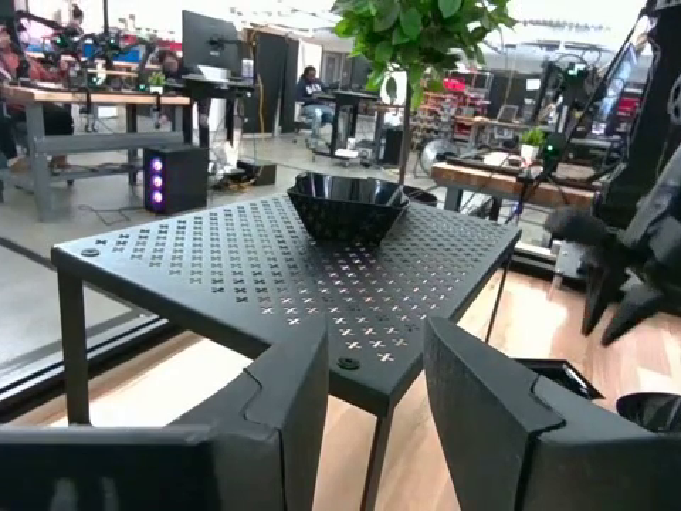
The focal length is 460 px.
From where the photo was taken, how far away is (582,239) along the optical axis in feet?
1.434

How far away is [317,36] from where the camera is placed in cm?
419.5

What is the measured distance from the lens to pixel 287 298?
249mm

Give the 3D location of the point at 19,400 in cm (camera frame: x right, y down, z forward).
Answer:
(-23.6, 10.7, 33.5)

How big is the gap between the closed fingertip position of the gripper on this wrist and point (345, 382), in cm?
8.5

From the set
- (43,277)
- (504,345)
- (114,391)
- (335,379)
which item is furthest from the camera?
(43,277)

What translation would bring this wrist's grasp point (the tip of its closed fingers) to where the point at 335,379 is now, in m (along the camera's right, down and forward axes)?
(-0.013, 0.031, 0.080)

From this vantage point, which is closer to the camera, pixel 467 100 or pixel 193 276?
pixel 193 276

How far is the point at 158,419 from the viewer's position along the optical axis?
13.04 inches

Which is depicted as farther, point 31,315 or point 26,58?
point 26,58

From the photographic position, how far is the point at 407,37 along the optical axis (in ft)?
1.863

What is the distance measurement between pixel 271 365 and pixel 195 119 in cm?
386.1

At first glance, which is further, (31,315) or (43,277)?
(43,277)

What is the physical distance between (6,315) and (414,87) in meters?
2.064

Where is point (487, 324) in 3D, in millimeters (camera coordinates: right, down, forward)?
(169, 79, 527)

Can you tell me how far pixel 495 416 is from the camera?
7.0cm

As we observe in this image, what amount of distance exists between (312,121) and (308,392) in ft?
14.914

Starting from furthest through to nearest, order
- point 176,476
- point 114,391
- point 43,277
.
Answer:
point 43,277, point 114,391, point 176,476

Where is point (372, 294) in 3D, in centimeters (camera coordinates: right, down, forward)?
(1.8, 2.2, 26.4)

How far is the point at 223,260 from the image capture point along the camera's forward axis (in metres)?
0.291

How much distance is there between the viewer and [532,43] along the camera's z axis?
3.386 meters

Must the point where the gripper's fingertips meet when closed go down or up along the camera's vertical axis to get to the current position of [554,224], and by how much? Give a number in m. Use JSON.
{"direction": "up", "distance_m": 0.050}

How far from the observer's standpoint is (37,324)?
74.81 inches

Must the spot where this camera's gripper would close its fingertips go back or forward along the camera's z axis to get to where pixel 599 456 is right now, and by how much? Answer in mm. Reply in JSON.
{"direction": "back", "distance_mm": 62}

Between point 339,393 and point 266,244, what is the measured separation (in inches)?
6.35

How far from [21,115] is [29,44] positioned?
1.682ft

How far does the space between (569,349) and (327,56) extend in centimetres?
427.1
